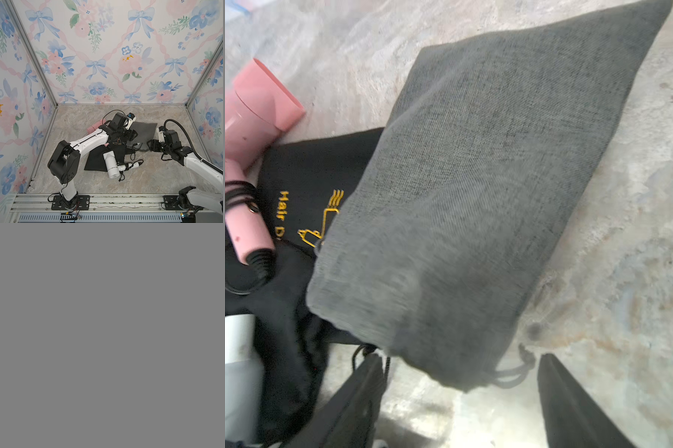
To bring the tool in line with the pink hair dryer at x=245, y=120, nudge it left.
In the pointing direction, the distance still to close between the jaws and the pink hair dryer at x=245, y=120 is 269 mm.
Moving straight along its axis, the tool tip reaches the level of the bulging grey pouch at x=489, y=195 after 84 mm.
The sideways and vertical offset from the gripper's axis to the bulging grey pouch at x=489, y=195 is 15 mm right and 34 mm up.
